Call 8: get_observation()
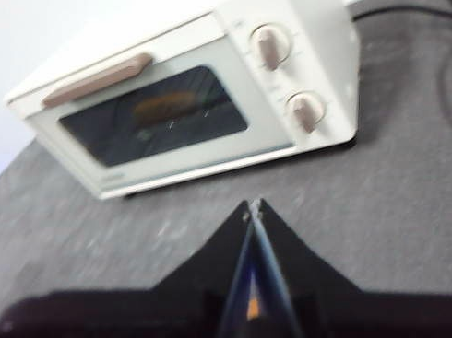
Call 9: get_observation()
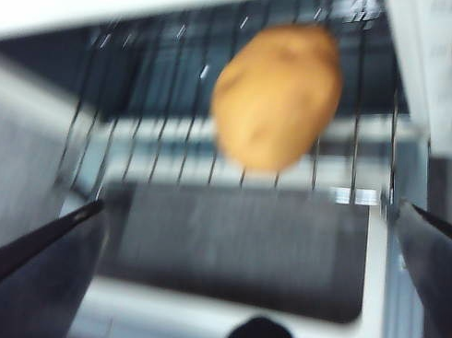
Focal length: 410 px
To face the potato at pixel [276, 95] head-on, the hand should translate 1.1 cm to the right and 1.7 cm up.
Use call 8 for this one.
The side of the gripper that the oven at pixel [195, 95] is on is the left.
